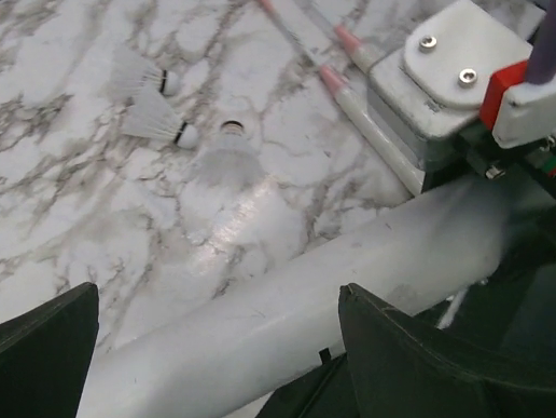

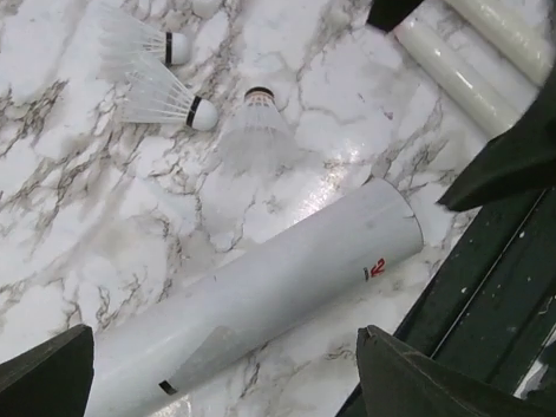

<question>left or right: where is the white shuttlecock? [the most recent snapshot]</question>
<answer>left</answer>
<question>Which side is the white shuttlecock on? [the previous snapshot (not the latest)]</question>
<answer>left</answer>
